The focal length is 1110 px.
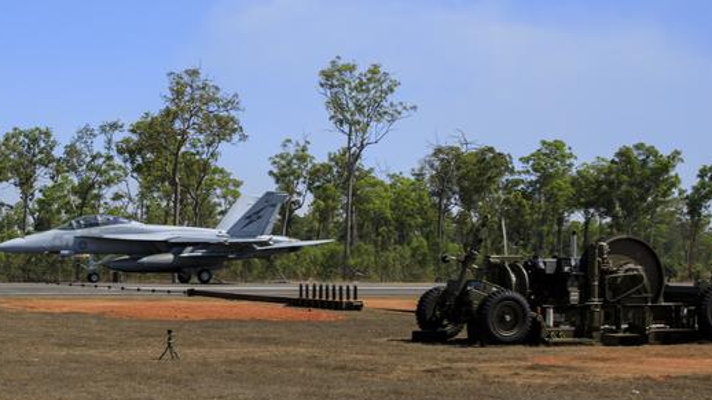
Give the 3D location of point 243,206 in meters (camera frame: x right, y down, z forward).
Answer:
(-6.53, 0.40, 64.61)

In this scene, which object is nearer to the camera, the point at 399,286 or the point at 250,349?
the point at 250,349

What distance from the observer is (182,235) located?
58.4 meters

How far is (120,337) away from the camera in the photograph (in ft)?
71.9

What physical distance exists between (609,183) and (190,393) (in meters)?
63.7

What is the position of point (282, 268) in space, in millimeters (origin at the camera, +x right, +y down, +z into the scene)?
(-4564, 4265, 68796)

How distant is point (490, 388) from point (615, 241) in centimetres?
899

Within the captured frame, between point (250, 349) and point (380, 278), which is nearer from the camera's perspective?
point (250, 349)

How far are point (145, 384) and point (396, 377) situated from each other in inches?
139

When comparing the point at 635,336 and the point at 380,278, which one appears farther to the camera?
the point at 380,278

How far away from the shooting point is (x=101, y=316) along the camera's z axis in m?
28.2

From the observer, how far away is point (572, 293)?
70.7 feet

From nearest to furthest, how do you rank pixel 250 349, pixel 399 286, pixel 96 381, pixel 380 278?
pixel 96 381 → pixel 250 349 → pixel 399 286 → pixel 380 278

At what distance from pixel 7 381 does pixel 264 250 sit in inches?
1849

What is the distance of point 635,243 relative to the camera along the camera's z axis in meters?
22.6

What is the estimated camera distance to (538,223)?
79032mm

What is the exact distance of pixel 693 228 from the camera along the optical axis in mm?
75026

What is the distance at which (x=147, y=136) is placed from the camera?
72304 mm

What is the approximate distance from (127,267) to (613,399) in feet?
150

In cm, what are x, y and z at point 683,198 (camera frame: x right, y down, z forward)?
(2241, -9, 7616)

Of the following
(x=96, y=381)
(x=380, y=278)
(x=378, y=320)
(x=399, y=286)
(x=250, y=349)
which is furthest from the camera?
(x=380, y=278)

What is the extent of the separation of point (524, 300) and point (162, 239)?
3896cm

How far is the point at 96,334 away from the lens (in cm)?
2247
